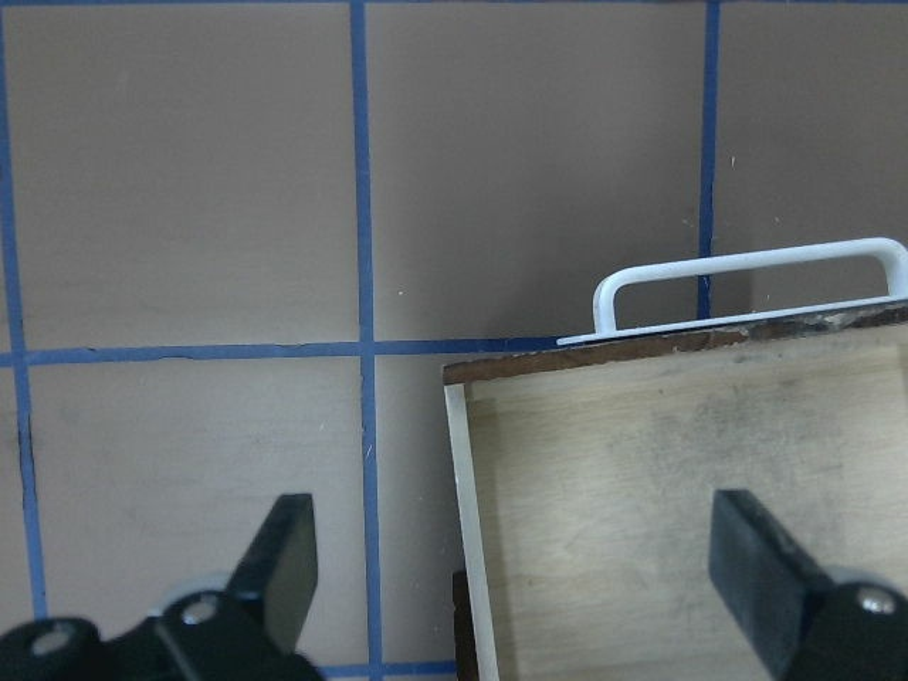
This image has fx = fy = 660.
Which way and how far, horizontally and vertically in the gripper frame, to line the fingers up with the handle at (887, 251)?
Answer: 19.9 centimeters to the right, 4.5 centimeters up.
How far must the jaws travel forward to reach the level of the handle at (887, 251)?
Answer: 19.5 centimeters.
